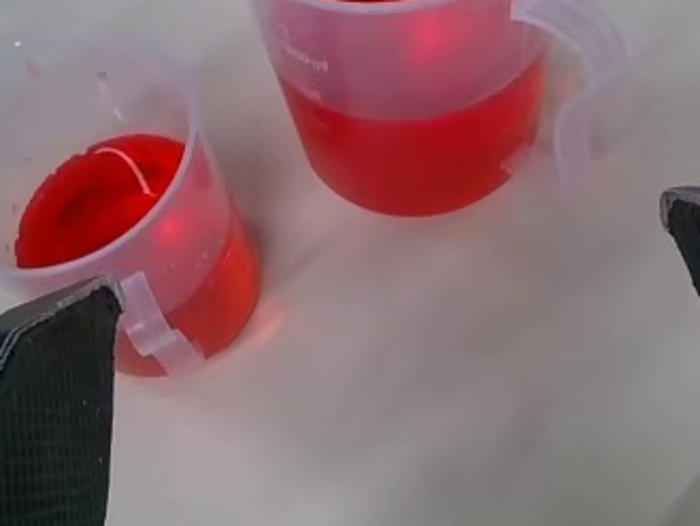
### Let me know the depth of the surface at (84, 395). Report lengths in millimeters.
88 millimetres.

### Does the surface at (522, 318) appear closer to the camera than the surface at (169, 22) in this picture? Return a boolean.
True

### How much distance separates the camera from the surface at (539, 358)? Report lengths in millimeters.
253 millimetres.

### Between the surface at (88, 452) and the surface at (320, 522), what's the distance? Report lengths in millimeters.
160 millimetres.

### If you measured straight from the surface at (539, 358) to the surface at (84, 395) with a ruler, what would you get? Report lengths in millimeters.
186 millimetres.

